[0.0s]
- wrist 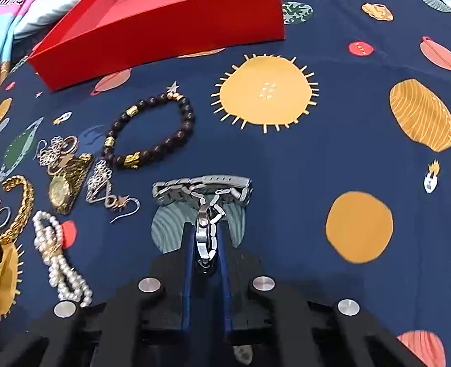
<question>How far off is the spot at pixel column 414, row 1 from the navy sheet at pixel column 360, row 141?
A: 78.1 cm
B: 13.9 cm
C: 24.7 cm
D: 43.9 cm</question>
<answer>C</answer>
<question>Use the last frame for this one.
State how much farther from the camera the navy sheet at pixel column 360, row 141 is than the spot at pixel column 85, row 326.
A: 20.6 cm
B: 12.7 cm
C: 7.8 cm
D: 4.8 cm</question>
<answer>C</answer>
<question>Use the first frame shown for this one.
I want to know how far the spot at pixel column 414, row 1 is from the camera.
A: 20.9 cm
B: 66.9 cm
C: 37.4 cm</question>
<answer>A</answer>
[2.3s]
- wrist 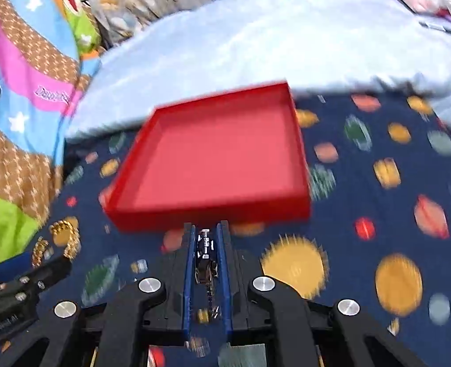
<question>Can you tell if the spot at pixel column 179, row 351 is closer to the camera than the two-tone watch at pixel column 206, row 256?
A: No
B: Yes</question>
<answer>A</answer>
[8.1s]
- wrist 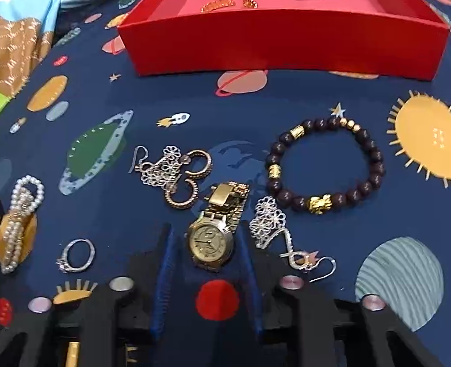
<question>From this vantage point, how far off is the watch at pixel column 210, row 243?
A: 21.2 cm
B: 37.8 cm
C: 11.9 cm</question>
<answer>C</answer>
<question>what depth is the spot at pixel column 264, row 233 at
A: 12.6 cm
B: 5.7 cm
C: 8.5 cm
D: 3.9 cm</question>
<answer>A</answer>
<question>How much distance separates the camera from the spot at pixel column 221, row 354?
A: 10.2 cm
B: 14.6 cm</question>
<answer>A</answer>
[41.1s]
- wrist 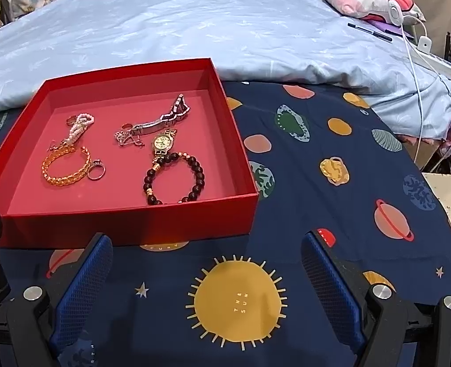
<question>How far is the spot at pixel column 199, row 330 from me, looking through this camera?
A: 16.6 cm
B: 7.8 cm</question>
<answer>A</answer>
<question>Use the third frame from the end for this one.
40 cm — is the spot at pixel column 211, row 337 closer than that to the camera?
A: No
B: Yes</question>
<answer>B</answer>
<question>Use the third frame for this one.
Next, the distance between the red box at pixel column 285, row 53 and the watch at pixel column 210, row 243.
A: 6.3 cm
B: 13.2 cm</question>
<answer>B</answer>
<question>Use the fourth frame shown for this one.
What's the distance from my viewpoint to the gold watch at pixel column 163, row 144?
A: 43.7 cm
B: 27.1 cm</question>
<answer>B</answer>
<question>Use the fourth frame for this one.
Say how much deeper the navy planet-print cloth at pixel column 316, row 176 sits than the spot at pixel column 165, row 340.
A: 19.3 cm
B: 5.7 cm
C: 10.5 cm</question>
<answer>C</answer>
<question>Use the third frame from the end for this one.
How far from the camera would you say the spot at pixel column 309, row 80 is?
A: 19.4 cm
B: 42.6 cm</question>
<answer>B</answer>
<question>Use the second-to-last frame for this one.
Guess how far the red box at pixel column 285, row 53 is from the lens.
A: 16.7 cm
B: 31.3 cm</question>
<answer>A</answer>
